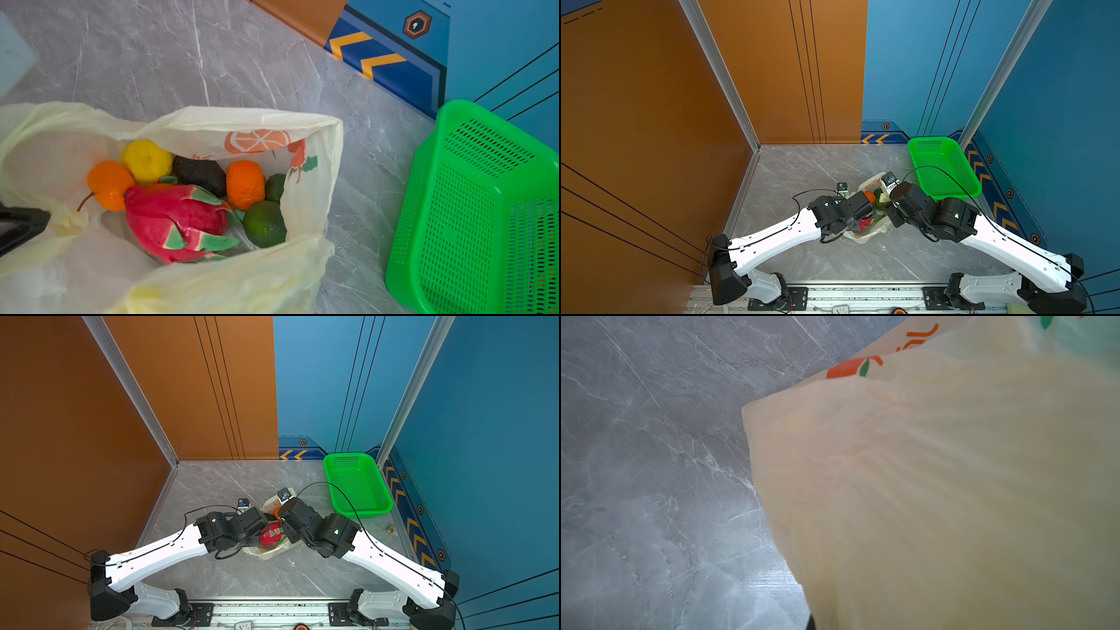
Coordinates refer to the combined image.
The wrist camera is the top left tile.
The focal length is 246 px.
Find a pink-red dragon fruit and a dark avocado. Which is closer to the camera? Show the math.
Pink-red dragon fruit: at (171, 223), depth ≈ 27.0 cm
Dark avocado: at (200, 175), depth ≈ 33.6 cm
Depths: 27.0 < 33.6
Closer: pink-red dragon fruit
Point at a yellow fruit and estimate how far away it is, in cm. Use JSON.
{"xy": [147, 161], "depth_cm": 31.2}
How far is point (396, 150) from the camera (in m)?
0.494
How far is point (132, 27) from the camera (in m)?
0.475
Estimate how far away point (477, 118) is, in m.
0.437
